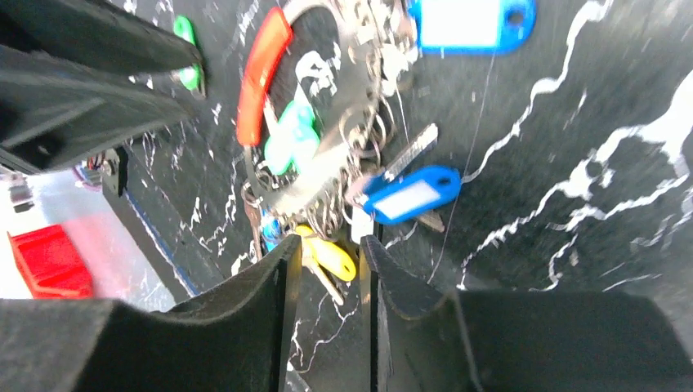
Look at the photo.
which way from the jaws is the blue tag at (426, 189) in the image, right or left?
right

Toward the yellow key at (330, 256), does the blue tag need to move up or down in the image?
down

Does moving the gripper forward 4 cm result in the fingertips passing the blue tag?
Yes

